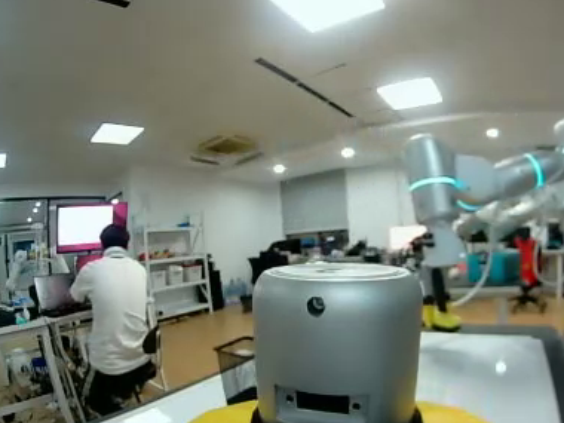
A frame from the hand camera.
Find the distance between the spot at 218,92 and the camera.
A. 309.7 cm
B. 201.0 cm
A
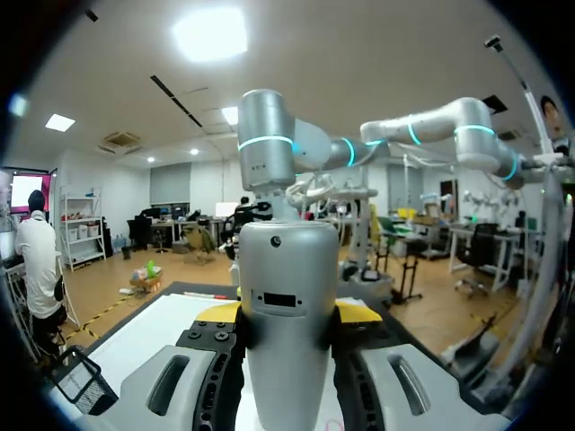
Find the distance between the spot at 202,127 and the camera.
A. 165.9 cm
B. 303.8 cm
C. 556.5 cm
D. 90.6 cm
B
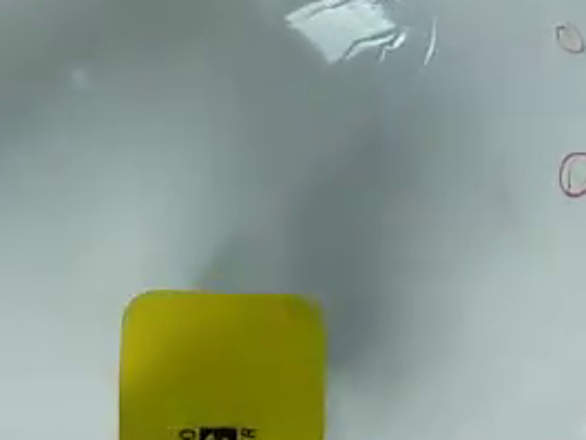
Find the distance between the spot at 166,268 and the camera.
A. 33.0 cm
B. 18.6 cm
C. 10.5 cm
B
